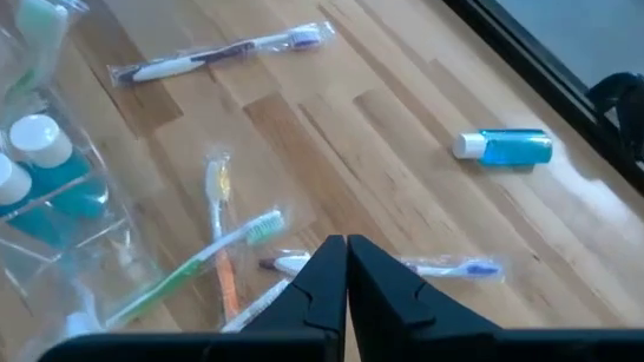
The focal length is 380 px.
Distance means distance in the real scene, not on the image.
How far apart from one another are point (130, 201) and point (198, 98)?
10.5 cm

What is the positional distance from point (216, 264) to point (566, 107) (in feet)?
1.230

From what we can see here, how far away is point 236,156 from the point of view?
0.314 metres

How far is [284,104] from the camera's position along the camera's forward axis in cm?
34.3

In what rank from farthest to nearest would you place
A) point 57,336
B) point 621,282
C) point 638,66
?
1. point 638,66
2. point 621,282
3. point 57,336

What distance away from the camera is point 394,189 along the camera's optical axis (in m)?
0.329

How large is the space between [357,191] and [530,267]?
0.159 metres

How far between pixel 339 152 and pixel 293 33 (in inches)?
5.02

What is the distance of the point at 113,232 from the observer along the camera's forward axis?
10.70 inches

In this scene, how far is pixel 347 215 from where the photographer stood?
0.311m

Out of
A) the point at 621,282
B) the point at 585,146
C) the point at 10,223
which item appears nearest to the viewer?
the point at 10,223

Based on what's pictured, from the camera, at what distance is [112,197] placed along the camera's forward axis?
0.282 m

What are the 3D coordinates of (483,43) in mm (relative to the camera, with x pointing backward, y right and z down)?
(-423, 178, -153)

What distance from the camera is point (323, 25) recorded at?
38.3cm

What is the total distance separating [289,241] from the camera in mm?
293

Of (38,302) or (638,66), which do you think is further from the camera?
(638,66)

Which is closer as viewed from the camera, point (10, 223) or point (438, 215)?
point (10, 223)

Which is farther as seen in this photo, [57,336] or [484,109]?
[484,109]

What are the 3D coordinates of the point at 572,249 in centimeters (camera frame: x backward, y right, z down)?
(-33.8, 22.1, 6.1)

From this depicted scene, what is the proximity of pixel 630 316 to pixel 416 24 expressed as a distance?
33.8cm

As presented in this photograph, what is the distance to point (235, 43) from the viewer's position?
35.1 cm

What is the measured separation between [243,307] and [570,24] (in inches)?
89.05

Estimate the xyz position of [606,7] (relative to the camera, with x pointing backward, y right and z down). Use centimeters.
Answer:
(-201.5, 149.7, -91.3)
